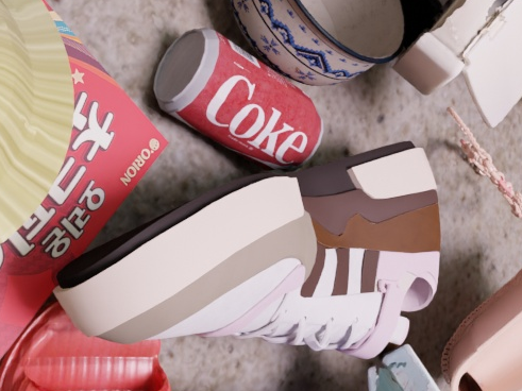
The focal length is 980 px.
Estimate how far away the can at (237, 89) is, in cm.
57.6
